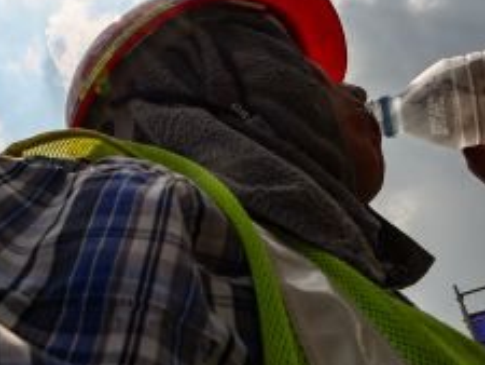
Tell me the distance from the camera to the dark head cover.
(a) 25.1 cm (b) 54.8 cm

b

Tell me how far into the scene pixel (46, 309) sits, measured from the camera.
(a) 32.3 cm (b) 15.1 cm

a

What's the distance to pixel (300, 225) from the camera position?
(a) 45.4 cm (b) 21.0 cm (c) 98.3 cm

a

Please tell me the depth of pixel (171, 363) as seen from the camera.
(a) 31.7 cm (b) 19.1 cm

a

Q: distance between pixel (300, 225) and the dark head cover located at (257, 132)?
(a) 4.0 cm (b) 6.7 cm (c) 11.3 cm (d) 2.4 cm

c

